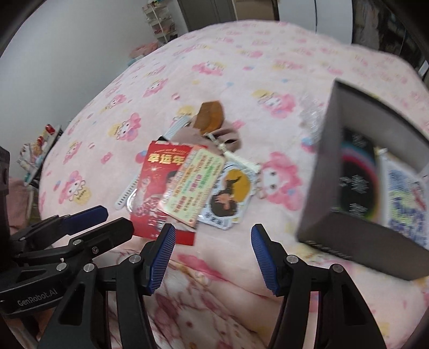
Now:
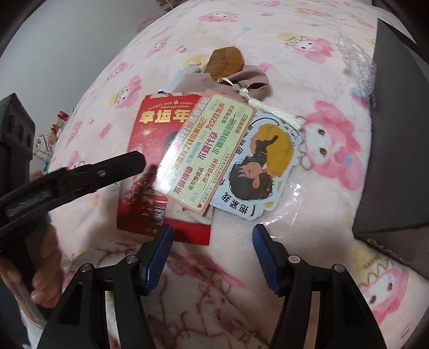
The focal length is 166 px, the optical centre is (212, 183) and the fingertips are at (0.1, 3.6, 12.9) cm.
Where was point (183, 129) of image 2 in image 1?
[179, 172]
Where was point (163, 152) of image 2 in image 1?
[165, 184]
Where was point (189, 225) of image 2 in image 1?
[180, 232]
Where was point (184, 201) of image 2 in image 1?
[180, 218]
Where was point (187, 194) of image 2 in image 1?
[182, 213]
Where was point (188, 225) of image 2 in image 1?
[180, 232]
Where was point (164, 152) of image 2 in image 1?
[166, 184]
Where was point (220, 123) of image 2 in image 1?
[203, 168]
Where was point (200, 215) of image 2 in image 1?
[190, 226]
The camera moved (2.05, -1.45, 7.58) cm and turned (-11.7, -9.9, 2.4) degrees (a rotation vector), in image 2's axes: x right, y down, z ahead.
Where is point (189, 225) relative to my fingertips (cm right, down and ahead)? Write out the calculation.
In image 1: (180, 232)
Lens distortion: small
Without the rotation = (180, 232) rotated by (11.7, 9.9, -2.4) degrees = (211, 197)
Shift in y = 197 - 225 = -28 px
Pixels from centre = 197 - 183 = 14 px
Depth = (focal length × move down - pixels from centre × move ahead) / shift = (166 × (-1.45) - 14 × 7.58) / (-28) = (-240.7 - 106.12) / (-28) = -346.82 / (-28) = 12.4 cm
Right of the camera = (x - centre x) × depth / focal length = (189 - 212) × 12.4 / 166 = -1.7 cm
Down from the camera = (y - centre y) × depth / focal length = (225 - 183) × 12.4 / 166 = 3.1 cm
From the fingertips = (right, down, depth) - fingertips = (-1.7, 3.1, 12.4) - (0.1, 3.6, 12.9) = (-1.8, -0.5, -0.5) cm
Is that point where the fingertips would close? yes
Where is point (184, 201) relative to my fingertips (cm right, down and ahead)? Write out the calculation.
In image 1: (180, 218)
Lens distortion: small
Without the rotation = (180, 218) rotated by (11.7, 9.9, -2.4) degrees = (210, 184)
Shift in x = 210 - 184 = 26 px
Pixels from centre = 210 - 212 = -2 px
Depth = (focal length × move right - pixels from centre × move ahead) / shift = (166 × 2.05 - (-2) × 7.58) / 26 = (340.3 - (-15.16)) / 26 = 355.46 / 26 = 13.7 cm
Right of the camera = (x - centre x) × depth / focal length = (184 - 212) × 13.7 / 166 = -2.3 cm
Down from the camera = (y - centre y) × depth / focal length = (201 - 183) × 13.7 / 166 = 1.5 cm
From the fingertips = (right, down, depth) - fingertips = (-2.3, 1.5, 13.7) - (0.1, 3.6, 12.9) = (-2.4, -2.1, 0.8) cm
Is that point where the fingertips would close? no
